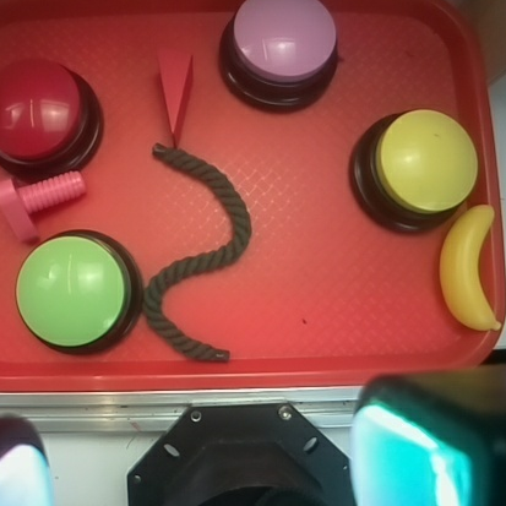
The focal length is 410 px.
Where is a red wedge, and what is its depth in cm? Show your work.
Location: (175, 91)
Endpoints: (175, 50), (175, 142)
Size in the image = 142 - 50 = 92 px
Actual size ≈ 6.2 cm
Distance from the camera = focal length * actual size / size in the image = 410 * 6.2 / 92 = 27.6 cm
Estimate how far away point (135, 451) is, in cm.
28.3
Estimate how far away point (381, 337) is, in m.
0.286
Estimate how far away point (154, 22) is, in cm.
30.0
